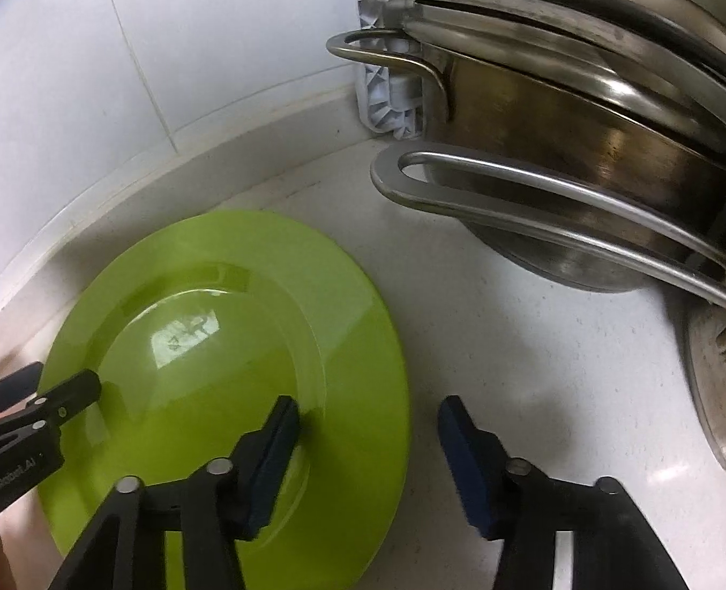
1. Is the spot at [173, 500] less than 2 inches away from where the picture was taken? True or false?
false
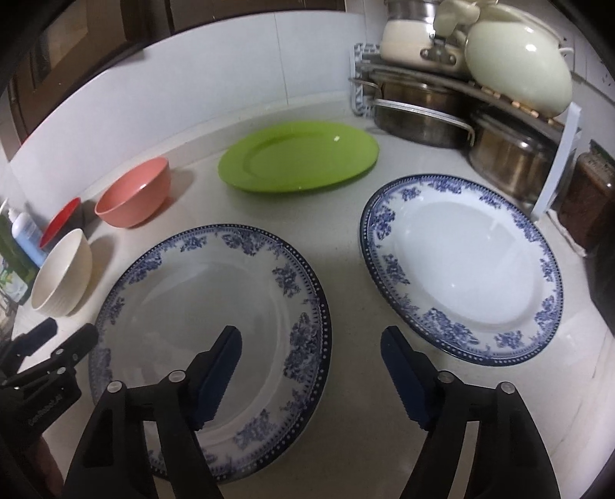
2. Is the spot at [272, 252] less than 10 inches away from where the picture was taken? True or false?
true
